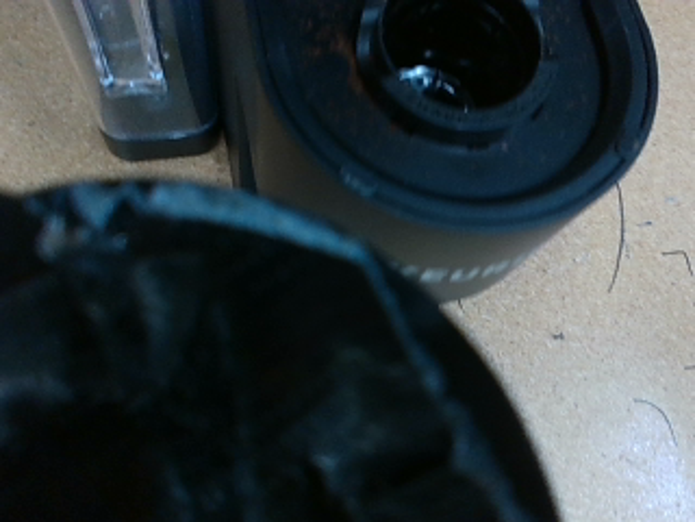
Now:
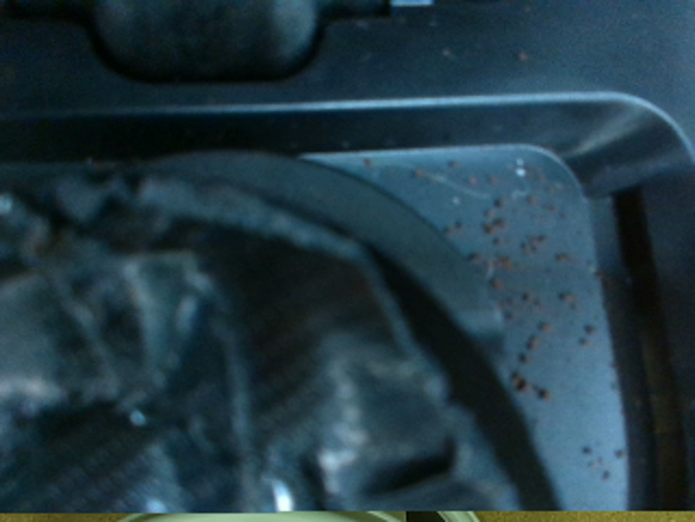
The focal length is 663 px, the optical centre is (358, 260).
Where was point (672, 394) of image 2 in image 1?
[598, 36]
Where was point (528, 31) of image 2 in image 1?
out of view
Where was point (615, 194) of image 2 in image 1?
out of view
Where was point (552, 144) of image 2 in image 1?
out of view
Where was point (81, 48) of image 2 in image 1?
out of view
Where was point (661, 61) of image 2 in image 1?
out of view
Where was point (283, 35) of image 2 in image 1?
out of view
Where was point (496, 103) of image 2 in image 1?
out of view
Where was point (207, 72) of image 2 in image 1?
out of view
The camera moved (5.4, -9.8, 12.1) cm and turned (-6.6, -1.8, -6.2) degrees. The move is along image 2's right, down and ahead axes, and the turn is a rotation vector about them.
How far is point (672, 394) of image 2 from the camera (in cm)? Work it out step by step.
In image 1: (598, 36)
Lens distortion: small
Corrected for the turn = (598, 36) rotated by (6.6, 1.8, 6.2) degrees = (662, -26)
Shift in y = -26 - 394 = -420 px
Pixels from centre = -26 - 260 = -286 px
Depth = (focal length × move down - pixels from centre × move ahead) / shift = (663 × (-9.8) - (-286) × 12.1) / (-420) = (-6497.4 - (-3460.6)) / (-420) = -3036.8 / (-420) = 7.2 cm
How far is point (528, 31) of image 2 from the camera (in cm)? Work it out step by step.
In image 1: out of view, so can't triangulate
Estimated depth ≈ 7.4 cm
